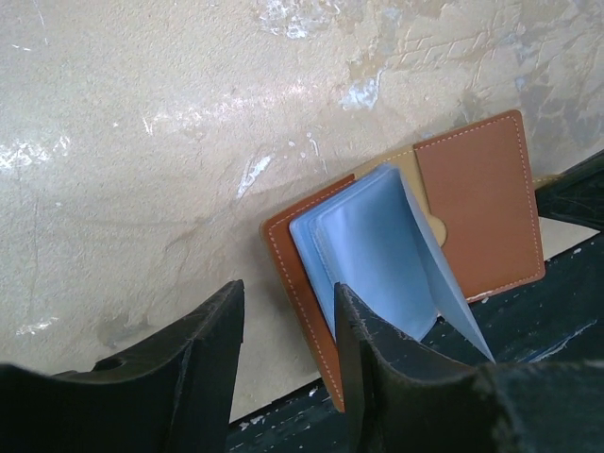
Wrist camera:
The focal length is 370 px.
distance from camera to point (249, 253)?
Point (249, 253) lies at roughly 17.8 cm from the camera.
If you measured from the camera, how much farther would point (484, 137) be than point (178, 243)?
The extra depth of point (484, 137) over point (178, 243) is 2.6 cm.
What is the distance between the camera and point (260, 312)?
Point (260, 312) sits 18.5 cm from the camera.
